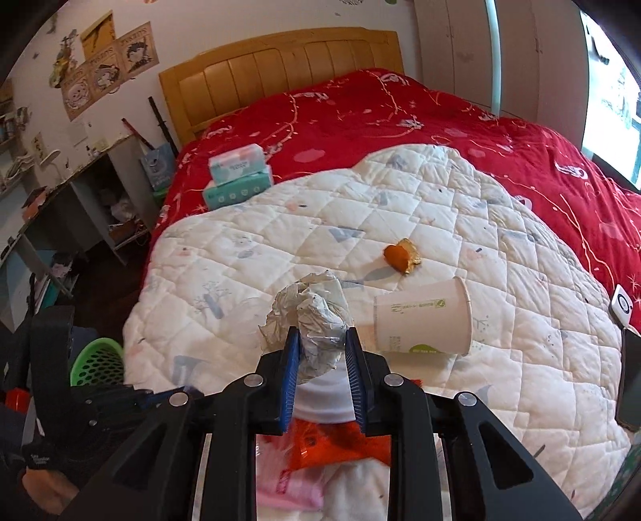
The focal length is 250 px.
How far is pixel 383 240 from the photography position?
0.333 m

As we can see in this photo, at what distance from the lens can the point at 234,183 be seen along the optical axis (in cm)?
48.3

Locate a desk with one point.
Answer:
(60, 200)

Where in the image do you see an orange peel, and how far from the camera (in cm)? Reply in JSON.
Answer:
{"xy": [400, 254], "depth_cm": 28.2}

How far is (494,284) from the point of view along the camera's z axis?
0.827 ft

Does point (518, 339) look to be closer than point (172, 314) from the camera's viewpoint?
Yes

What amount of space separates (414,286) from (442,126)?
0.843 metres

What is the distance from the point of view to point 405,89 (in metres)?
1.105

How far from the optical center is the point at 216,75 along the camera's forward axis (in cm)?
107.8

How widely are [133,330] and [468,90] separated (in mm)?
2224

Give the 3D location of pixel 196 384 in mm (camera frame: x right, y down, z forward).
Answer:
(-129, 117, 216)

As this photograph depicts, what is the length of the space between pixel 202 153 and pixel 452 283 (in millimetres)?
1005

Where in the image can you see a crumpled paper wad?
[316, 316]

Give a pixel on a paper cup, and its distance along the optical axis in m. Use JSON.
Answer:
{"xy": [424, 320], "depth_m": 0.186}

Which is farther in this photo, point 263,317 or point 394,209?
point 394,209

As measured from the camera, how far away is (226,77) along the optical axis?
1.114 m

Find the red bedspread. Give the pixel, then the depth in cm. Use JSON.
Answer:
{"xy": [400, 120], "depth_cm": 85.1}

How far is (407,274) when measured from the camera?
0.284m

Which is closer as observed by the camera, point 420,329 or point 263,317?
point 420,329

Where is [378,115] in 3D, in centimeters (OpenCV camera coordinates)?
(26.9, -71.6, 93.4)

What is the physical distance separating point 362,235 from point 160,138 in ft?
5.806

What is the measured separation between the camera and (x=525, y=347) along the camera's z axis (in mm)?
188
